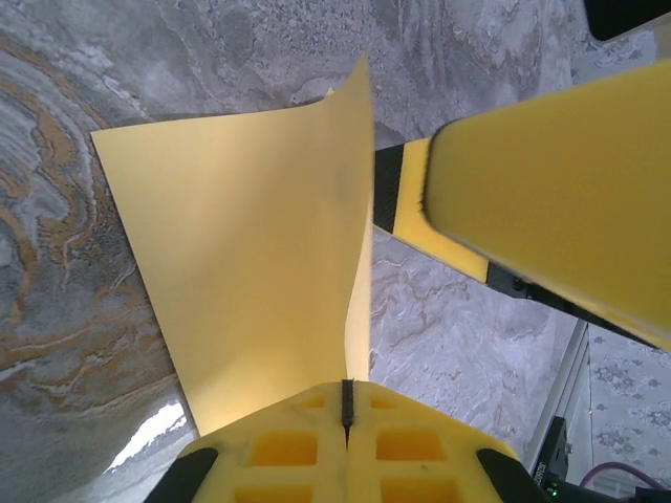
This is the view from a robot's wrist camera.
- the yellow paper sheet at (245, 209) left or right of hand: Left.
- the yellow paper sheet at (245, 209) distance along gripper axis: 0.04 m.
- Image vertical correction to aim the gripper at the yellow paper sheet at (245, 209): Up.
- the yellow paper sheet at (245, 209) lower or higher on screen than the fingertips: Higher.
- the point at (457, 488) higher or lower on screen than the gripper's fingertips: Lower.
